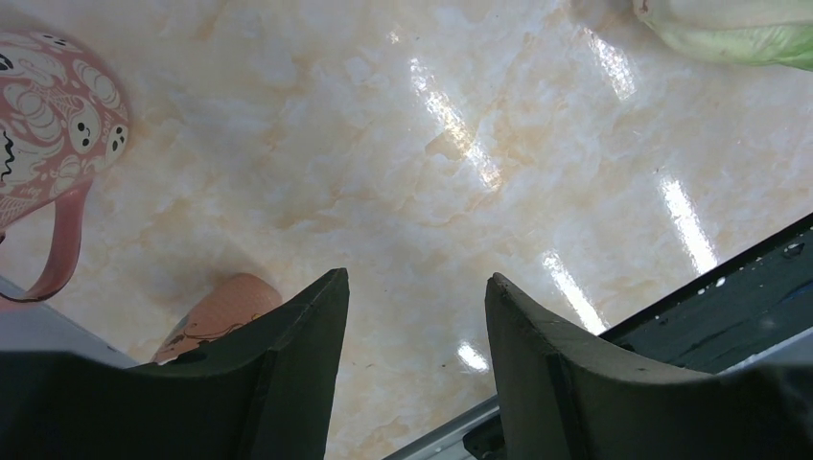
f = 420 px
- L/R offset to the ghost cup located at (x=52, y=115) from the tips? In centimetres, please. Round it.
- left by 17 cm
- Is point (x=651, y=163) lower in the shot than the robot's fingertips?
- no
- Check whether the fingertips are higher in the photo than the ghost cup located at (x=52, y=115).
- no
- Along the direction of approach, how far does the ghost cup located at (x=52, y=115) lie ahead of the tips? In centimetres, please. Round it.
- 8 cm
